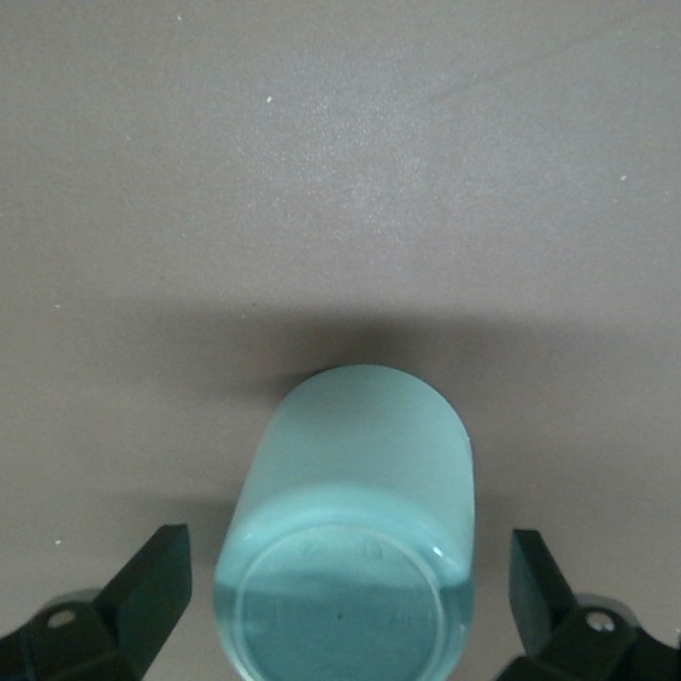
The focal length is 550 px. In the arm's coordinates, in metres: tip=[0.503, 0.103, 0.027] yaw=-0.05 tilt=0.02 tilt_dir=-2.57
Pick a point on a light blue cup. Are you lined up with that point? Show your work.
Light blue cup: at (346, 578)
Where the gripper would land: (356, 542)
Gap right in the image ~ 0.002 m
Gap up in the image ~ 0.019 m (measured in the arm's xy plane; from this camera angle, the point appears below the landing spot)
Image right, in the arm's axes = (cos(yaw), sin(yaw)) = (cos(-0.05), sin(-0.05)) = (0.999, -0.050)
Image up, in the arm's axes = (-sin(yaw), cos(yaw)) = (0.050, 0.999)
Move = gap right * image right + gap up * image up = 0.002 * (0.999, -0.050) + 0.019 * (0.050, 0.999) = (0.003, 0.019) m
Goal = tip + move = (0.503, 0.103) + (0.003, 0.019) = (0.506, 0.122) m
Length of the move = sqrt(0.003**2 + 0.019**2) = 0.019 m
Lined up (within 0.02 m)? 0.019 < 0.02, so yes
